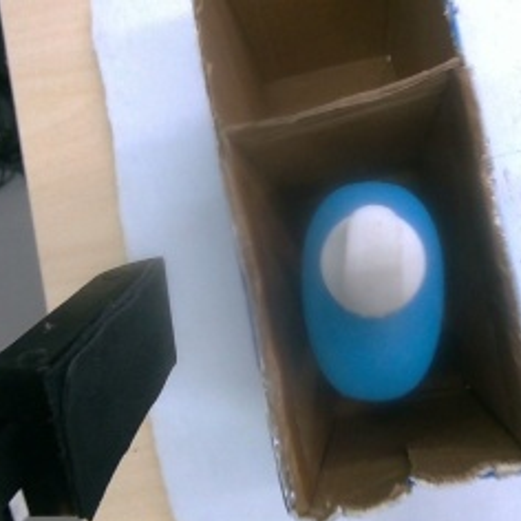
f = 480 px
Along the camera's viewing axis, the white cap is 14 cm out.
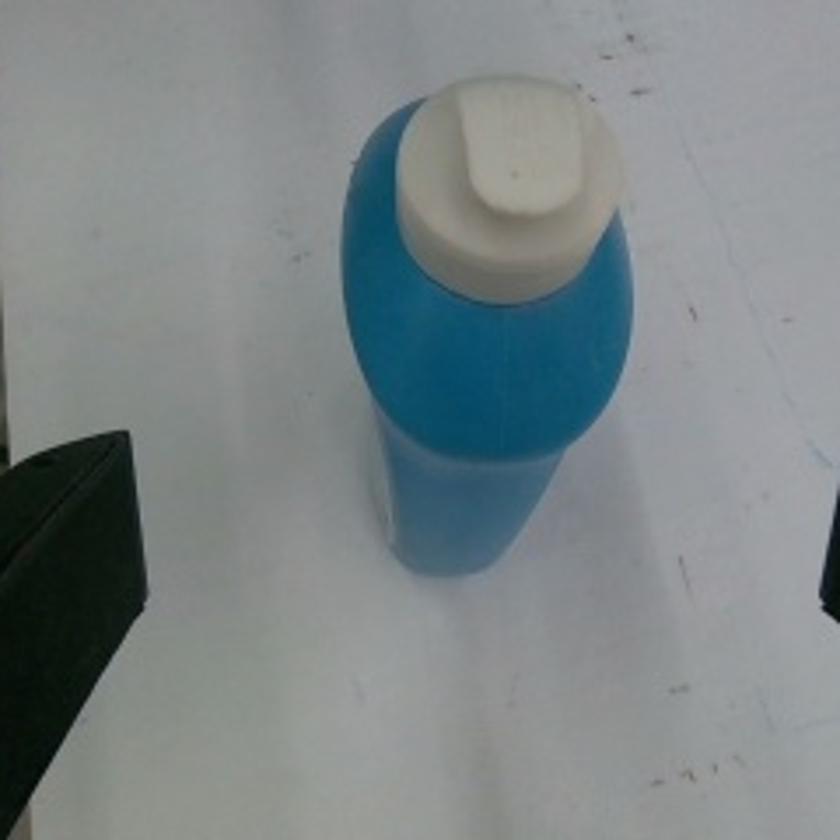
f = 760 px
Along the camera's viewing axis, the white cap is 10 cm out.
